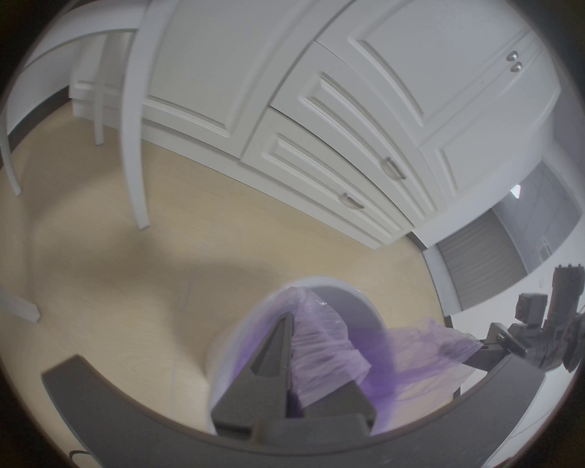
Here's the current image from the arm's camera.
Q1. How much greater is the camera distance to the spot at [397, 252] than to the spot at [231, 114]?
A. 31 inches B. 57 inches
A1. A

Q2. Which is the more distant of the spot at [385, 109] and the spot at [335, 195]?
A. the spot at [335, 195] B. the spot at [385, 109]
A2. A

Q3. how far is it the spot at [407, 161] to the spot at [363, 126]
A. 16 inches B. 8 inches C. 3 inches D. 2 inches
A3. B

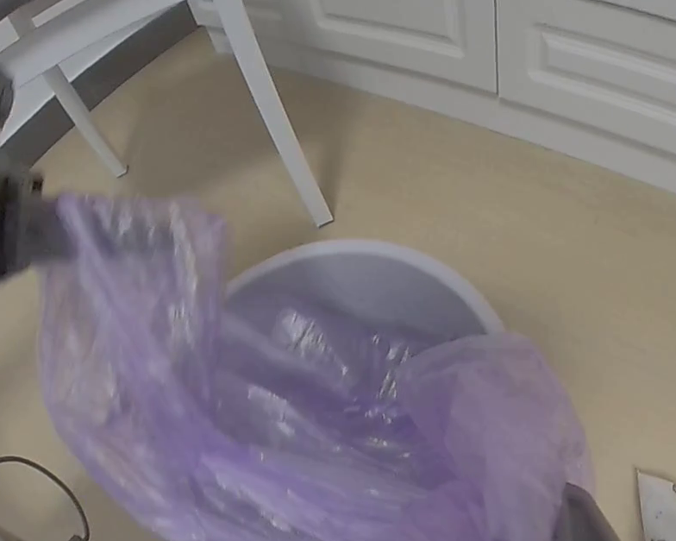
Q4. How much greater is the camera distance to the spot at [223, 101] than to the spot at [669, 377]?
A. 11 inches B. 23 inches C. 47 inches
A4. B

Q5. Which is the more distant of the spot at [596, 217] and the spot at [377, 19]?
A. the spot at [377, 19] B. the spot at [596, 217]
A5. A

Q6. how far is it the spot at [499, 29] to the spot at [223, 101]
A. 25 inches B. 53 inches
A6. A

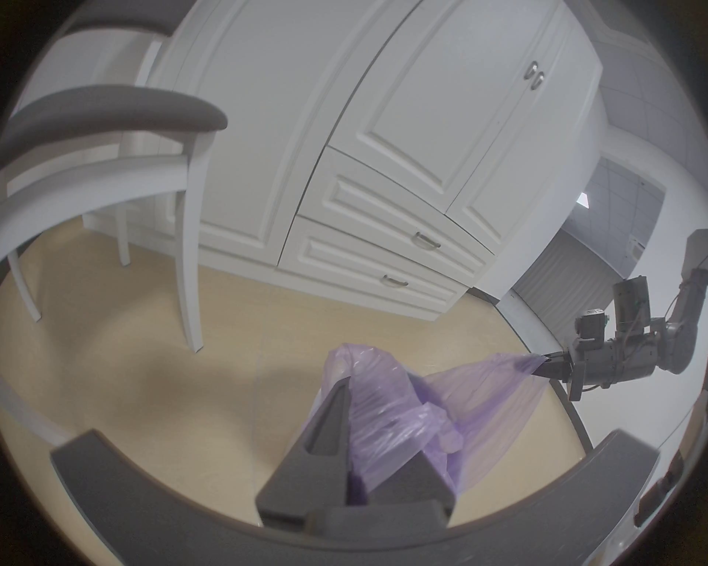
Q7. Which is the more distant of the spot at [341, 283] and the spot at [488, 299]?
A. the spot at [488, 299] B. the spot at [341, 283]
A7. A

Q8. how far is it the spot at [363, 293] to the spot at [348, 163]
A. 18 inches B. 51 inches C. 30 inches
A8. A

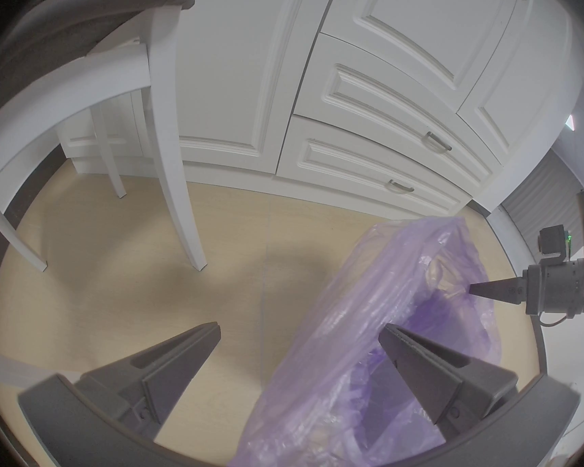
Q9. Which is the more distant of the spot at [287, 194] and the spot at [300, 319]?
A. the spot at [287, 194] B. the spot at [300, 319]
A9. A

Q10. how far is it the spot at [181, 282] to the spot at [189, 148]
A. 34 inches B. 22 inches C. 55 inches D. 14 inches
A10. D

